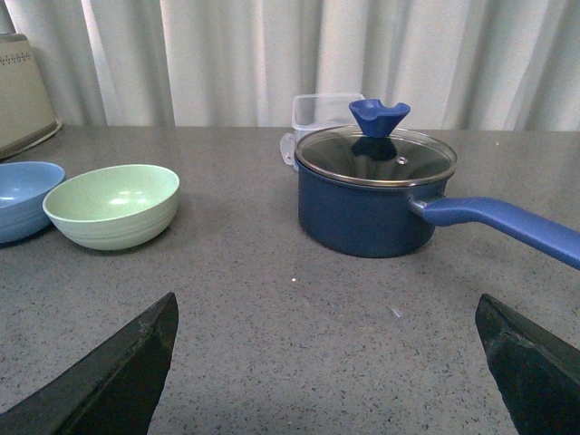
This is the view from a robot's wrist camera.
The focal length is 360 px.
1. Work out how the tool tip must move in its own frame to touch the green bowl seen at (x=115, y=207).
22.4 cm left; 13.7 cm down; 31.5 cm forward
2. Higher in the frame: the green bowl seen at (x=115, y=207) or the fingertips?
the green bowl seen at (x=115, y=207)
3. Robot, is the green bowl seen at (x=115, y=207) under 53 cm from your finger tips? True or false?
true
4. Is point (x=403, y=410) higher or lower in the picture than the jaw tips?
lower
